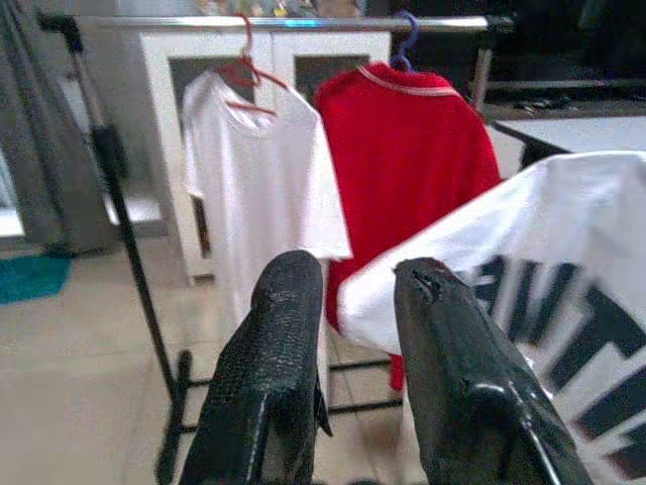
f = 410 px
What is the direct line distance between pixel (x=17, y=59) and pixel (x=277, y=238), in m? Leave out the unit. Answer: 1.053
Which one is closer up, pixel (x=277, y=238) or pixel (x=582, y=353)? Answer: pixel (x=582, y=353)
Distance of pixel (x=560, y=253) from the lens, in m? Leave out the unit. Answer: 0.382
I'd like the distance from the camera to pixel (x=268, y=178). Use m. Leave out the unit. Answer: 0.691
